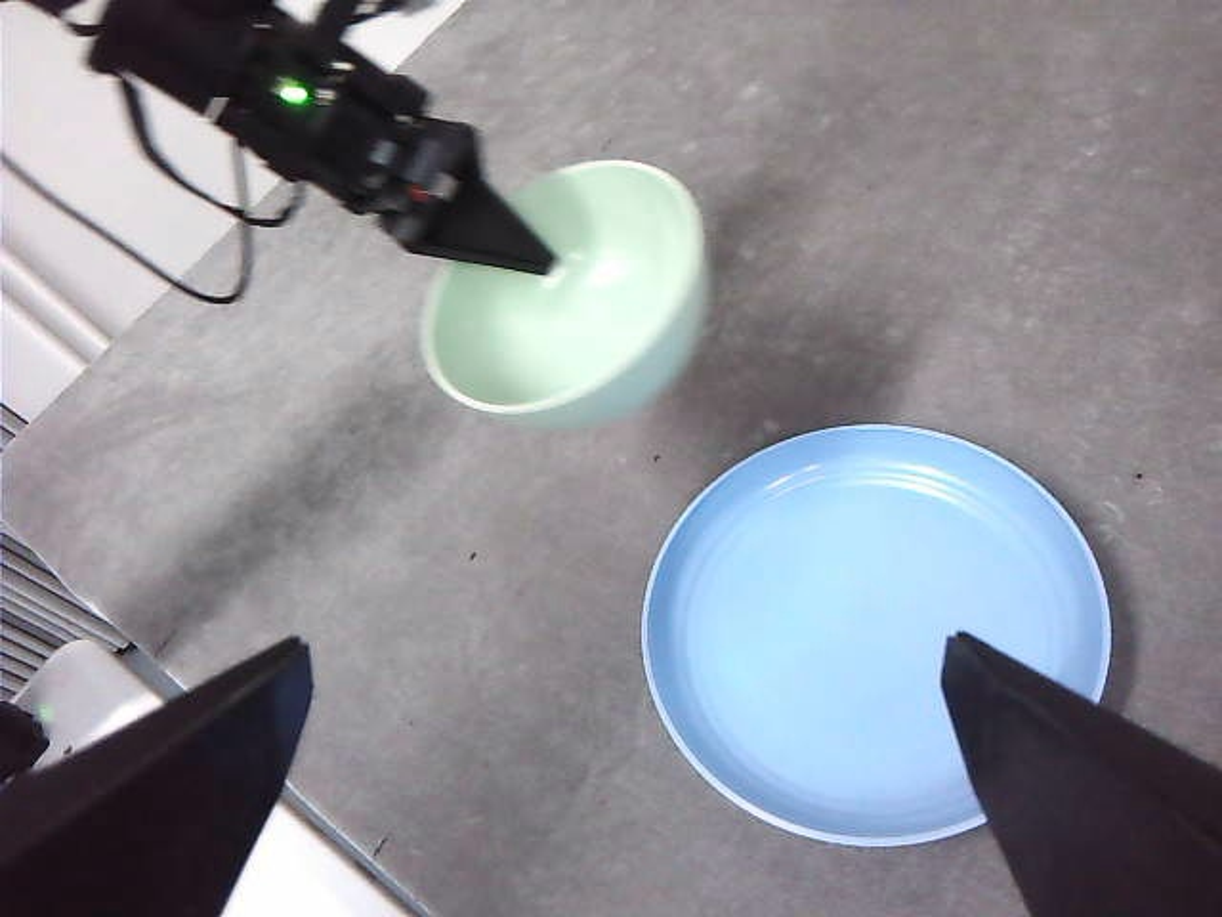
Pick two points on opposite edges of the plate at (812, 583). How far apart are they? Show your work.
True size ≈ 19.6 cm
Opposite edges: (719, 788), (1016, 471)
Apparent size = √((1016 − 719)² + (788 − 471)²) = 434 px
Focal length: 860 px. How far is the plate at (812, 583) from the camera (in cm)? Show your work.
Distance from the camera = focal length × true size ÷ apparent size = 860 × 19.6 ÷ 434 = 38.8 cm
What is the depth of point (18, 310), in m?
1.26
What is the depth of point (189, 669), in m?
0.52
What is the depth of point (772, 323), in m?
0.53
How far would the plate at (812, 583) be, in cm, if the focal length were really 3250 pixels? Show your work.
Distance from the camera = focal length × true size ÷ apparent size = 3250 × 19.6 ÷ 434 = 146.8 cm
